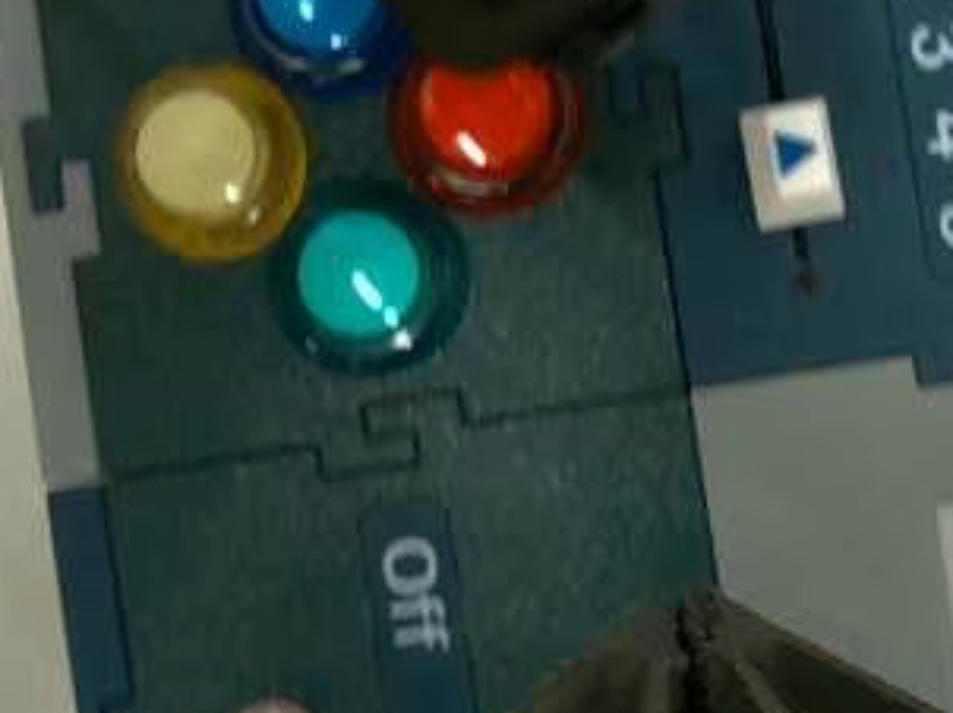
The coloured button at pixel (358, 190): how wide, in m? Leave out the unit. 0.03
